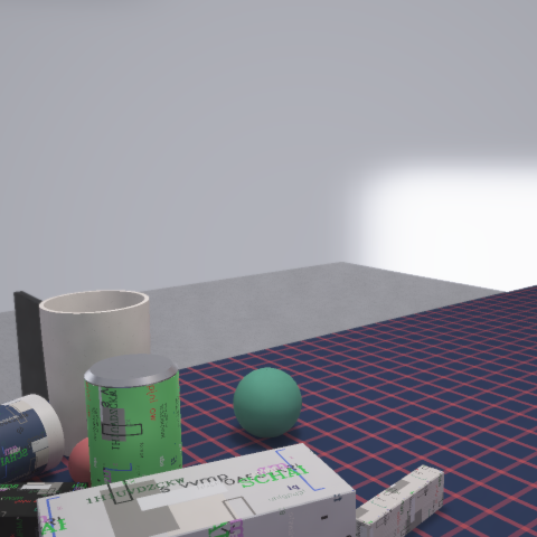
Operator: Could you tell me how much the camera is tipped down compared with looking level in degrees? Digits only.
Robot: 10
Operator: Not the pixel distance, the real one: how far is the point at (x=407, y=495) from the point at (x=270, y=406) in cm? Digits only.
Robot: 17.5
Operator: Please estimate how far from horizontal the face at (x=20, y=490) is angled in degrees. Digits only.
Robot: 0
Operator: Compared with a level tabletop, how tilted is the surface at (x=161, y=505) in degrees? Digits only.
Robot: 0
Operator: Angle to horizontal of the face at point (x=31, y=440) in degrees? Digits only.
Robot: 71
